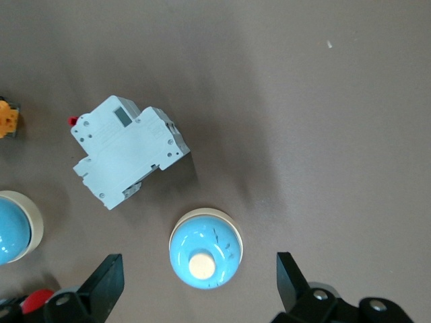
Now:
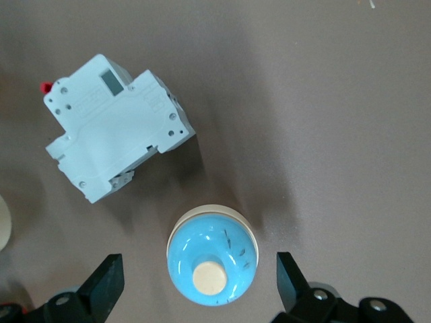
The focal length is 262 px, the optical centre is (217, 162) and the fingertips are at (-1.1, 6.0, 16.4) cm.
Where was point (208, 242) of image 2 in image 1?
[200, 238]
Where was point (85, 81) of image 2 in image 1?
[102, 116]
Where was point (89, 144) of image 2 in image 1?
[107, 164]
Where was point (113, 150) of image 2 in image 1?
[125, 168]
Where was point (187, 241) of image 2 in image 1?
[185, 237]
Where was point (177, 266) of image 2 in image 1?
[177, 257]
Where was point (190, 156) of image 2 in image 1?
[186, 169]
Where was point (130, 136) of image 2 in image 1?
[138, 158]
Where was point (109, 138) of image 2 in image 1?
[122, 160]
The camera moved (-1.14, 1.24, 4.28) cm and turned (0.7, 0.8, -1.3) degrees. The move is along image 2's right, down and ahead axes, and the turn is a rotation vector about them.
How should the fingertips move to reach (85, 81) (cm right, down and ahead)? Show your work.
Same point in image 1: (102, 116)
Lens distortion: small
Corrected for the turn = (102, 116) rotated by (-0.7, -0.8, 1.3) degrees = (99, 116)
Shift in y = 116 - 81 = 35 px
Pixels from centre = 116 - 162 = -46 px
Depth = (focal length * move down - pixels from centre * move ahead) / shift = (262 * 1.24 - (-46) * 4.28) / 35 = (324.88 - (-196.88)) / 35 = 521.76 / 35 = 14.9 cm
Right of the camera = (x - centre x) * depth / focal length = (85 - 217) * 14.9 / 262 = -7.5 cm
Down from the camera = (y - centre y) * depth / focal length = (81 - 162) * 14.9 / 262 = -4.6 cm
From the fingertips = (right, down, depth) - fingertips = (-7.5, -4.6, 14.9) - (-1.1, 6.0, 16.4) = (-6.4, -10.6, -1.5) cm
Is that point where the fingertips would close? no
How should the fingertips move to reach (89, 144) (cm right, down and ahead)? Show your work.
Same point in image 1: (107, 164)
Lens distortion: small
Corrected for the turn = (107, 164) rotated by (-0.7, -0.8, 1.3) degrees = (103, 165)
Shift in y = 165 - 144 = 21 px
Pixels from centre = 165 - 162 = 3 px
Depth = (focal length * move down - pixels from centre * move ahead) / shift = (262 * 1.24 - 3 * 4.28) / 21 = (324.88 - 12.84) / 21 = 312.04 / 21 = 14.9 cm
Right of the camera = (x - centre x) * depth / focal length = (89 - 217) * 14.9 / 262 = -7.3 cm
Down from the camera = (y - centre y) * depth / focal length = (144 - 162) * 14.9 / 262 = -1.0 cm
From the fingertips = (right, down, depth) - fingertips = (-7.3, -1.0, 14.9) - (-1.1, 6.0, 16.4) = (-6.2, -7.0, -1.5) cm
Is that point where the fingertips would close? no
